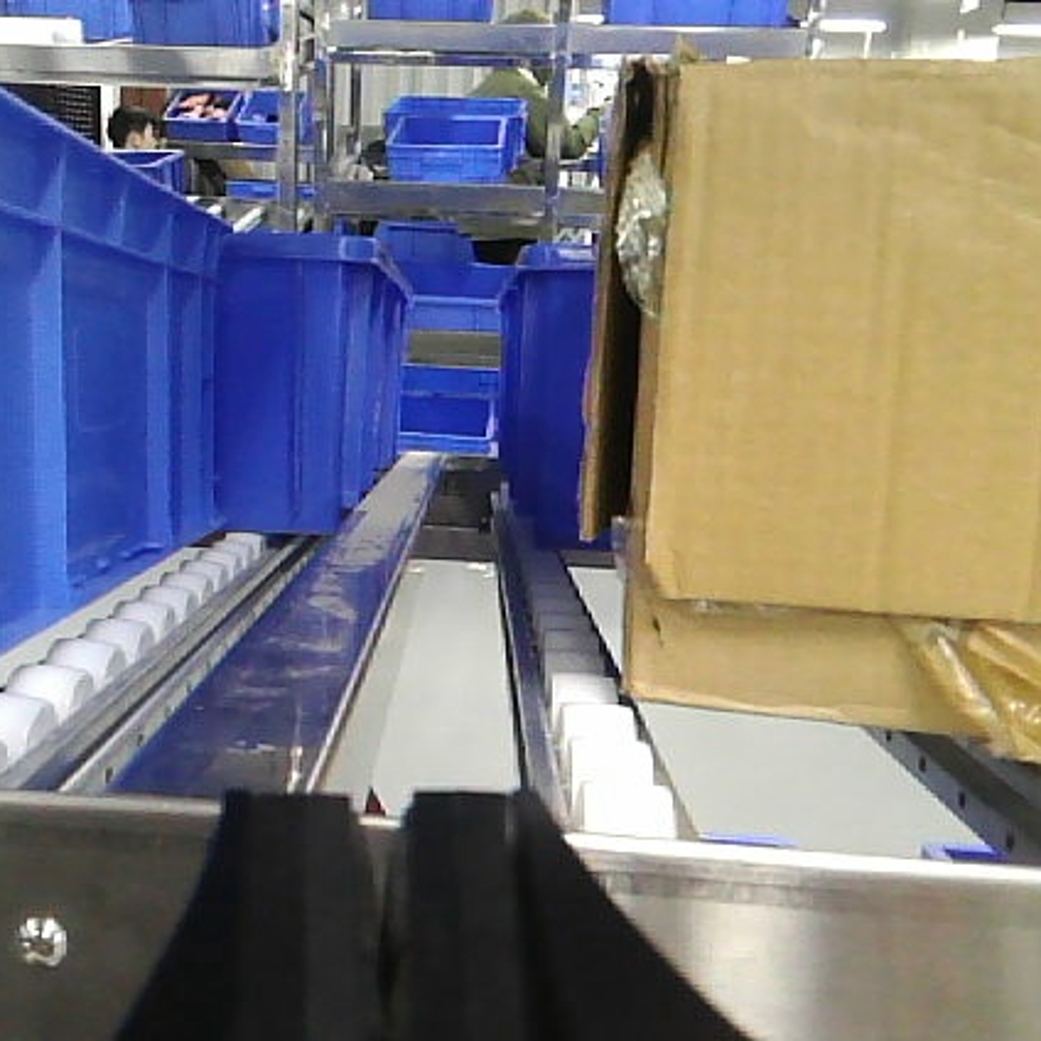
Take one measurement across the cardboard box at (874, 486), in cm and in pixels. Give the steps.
Physical size ≈ 19.0 cm
Edge pixels: (874, 62), (874, 725)
Apparent size = 725 - 62 = 663 px
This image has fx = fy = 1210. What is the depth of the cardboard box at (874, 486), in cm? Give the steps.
Depth = focal length * physical size / apparent size = 1210 * 19.0 / 663 = 34.7 cm
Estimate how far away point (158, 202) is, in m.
0.535
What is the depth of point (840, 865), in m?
0.222
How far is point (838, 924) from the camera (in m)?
0.223
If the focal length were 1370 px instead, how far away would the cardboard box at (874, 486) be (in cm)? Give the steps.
Depth = focal length * physical size / apparent size = 1370 * 19.0 / 663 = 39.3 cm
